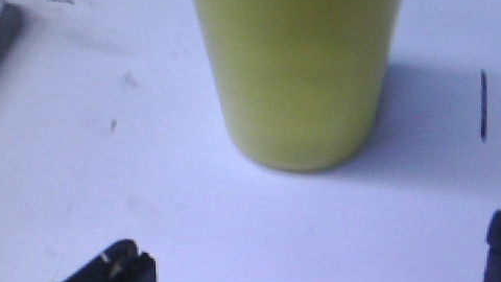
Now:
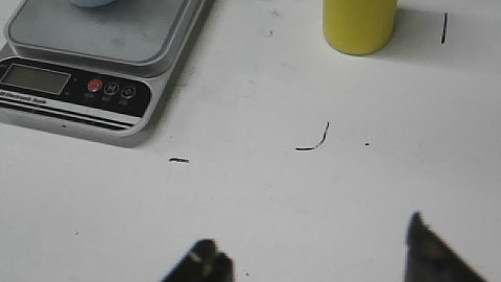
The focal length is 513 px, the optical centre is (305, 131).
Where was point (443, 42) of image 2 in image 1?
[483, 137]
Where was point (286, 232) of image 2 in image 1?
out of view
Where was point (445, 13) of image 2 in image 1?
[481, 71]
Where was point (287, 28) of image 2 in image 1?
[152, 115]
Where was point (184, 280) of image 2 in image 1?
on the gripper
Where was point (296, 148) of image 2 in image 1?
out of view
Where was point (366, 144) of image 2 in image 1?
out of view
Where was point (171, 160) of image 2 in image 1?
out of view
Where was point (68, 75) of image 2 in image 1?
out of view
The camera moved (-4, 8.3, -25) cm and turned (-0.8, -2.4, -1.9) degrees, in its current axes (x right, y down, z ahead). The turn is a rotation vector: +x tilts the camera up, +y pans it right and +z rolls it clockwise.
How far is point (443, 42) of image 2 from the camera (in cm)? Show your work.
Same point in image 1: (483, 137)
Lens distortion: small
Without the rotation = (483, 137) rotated by (0.8, 2.4, 1.9) degrees = (507, 136)
Parallax in y = 136 − 42 = 94 px
Pixels from centre = 136 − 131 = 5 px
Depth = (focal length × move down − pixels from centre × move ahead) ÷ parallax = (513 × 8.3 − 5 × (-25)) ÷ 94 = (4257.9 − (-125)) ÷ 94 = 4382.9 ÷ 94 = 46.6 cm
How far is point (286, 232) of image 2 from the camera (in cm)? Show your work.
Same point in image 1: out of view, so can't triangulate
Estimated depth ≈ 36.9 cm
